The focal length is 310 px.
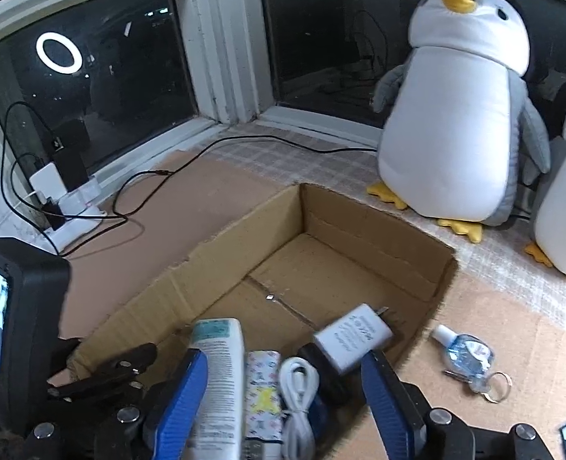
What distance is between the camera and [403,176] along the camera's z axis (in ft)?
1.071

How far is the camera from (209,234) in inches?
13.68

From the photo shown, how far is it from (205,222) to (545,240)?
40.5 centimetres

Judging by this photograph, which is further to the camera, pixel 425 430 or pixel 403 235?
pixel 403 235

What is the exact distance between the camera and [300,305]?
25.6 centimetres

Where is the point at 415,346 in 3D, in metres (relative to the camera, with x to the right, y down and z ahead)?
(0.078, 0.066, 0.159)

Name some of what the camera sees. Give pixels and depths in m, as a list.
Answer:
- lotion bottle (218, 397): 0.172 m
- cardboard box (382, 233): 0.257 m

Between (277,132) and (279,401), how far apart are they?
47.4cm

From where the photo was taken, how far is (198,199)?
1.327 ft

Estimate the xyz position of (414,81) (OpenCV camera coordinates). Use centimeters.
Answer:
(13.8, -16.3, 28.2)

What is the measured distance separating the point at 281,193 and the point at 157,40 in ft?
1.422

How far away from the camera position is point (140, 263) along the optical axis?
323 mm

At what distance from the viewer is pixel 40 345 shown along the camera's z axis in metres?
0.095

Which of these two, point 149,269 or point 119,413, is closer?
point 119,413

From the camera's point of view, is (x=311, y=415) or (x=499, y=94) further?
(x=499, y=94)

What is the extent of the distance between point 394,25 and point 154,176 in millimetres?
440

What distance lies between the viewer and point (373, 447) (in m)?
0.164

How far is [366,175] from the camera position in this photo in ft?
1.370
